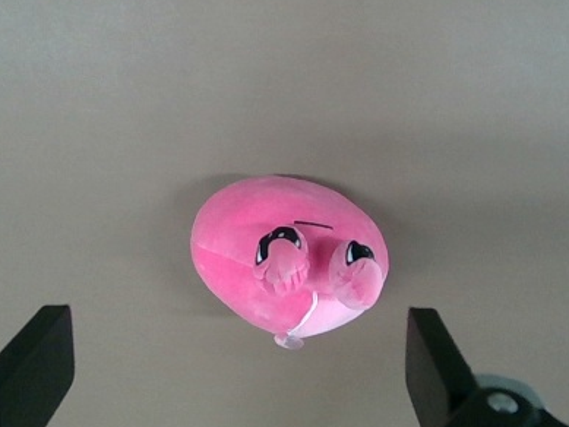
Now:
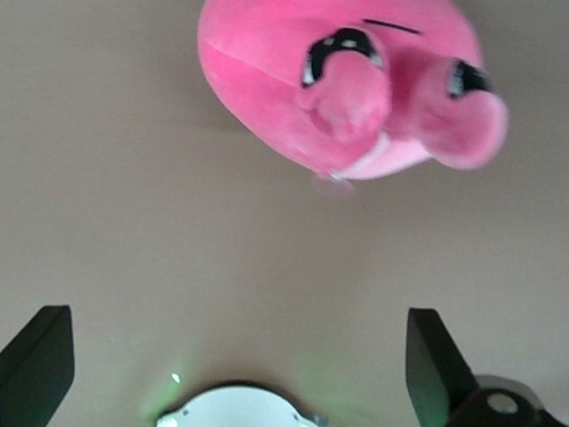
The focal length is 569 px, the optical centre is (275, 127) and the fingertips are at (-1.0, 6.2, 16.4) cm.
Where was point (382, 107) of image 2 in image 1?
[302, 271]
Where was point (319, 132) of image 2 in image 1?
[271, 295]
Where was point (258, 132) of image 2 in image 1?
[234, 307]
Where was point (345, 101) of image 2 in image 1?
[279, 268]
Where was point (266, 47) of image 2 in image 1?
[235, 243]
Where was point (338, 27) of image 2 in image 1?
[277, 226]
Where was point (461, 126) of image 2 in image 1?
[355, 281]
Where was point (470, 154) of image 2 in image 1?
[364, 299]
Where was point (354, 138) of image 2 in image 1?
[289, 293]
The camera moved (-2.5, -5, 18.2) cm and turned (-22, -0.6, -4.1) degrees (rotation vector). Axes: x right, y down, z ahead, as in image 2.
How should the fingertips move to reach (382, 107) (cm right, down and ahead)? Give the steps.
Match in image 1: (302, 271)
Lens distortion: small
With the camera's turn undone = (302, 271) rotated by (22, 0.6, 4.1) degrees = (305, 51)
Disparity in x = 305 - 382 = -77 px
Pixels from centre = 305 - 275 = 30 px
Depth = (focal length * move right - pixels from centre * move ahead) / disparity = (569 * (-2.5) - 30 * 18.2) / (-77) = (-1422.5 - 546) / (-77) = -1968.5 / (-77) = 25.6 cm
Right of the camera = (x - centre x) * depth / focal length = (382 - 275) * 25.6 / 569 = 4.8 cm
Down from the camera = (y - centre y) * depth / focal length = (107 - 127) * 25.6 / 569 = -0.9 cm
Offset = (right, down, depth) - fingertips = (4.8, -0.9, 25.6) - (-1.0, 6.2, 16.4) = (5.8, -7.1, 9.2) cm
If I closed now, would that point be between the fingertips? no
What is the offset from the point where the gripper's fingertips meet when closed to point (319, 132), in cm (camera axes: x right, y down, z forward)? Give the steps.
Match in image 1: (271, 295)
Lens distortion: small
With the camera's turn undone = (271, 295) rotated by (22, 0.6, 4.1) degrees = (273, 71)
Disparity in y = 71 - 132 = -61 px
Pixels from centre = 71 - 127 = -56 px
Depth = (focal length * move down - pixels from centre * move ahead) / disparity = (569 * (-5) - (-56) * 18.2) / (-61) = (-2845 - (-1019.2)) / (-61) = -1825.8 / (-61) = 29.9 cm
Right of the camera = (x - centre x) * depth / focal length = (319 - 275) * 29.9 / 569 = 2.3 cm
Down from the camera = (y - centre y) * depth / focal length = (132 - 127) * 29.9 / 569 = 0.3 cm
Offset = (right, down, depth) - fingertips = (2.3, 0.3, 29.9) - (-1.0, 6.2, 16.4) = (3.3, -5.9, 13.5) cm
If I closed now, would that point be between the fingertips? no
